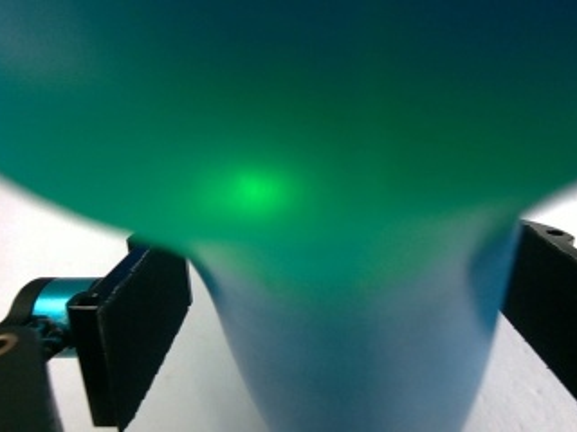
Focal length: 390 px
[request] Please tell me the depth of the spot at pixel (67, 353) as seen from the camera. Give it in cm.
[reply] around 7.1 cm
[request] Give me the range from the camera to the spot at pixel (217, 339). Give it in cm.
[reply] around 16.3 cm
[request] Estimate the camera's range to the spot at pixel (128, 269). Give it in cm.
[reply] around 7.8 cm
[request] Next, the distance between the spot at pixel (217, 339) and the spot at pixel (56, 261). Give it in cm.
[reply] around 10.5 cm
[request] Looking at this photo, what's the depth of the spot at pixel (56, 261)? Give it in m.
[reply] around 0.207 m
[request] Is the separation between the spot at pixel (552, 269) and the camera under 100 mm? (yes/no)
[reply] yes
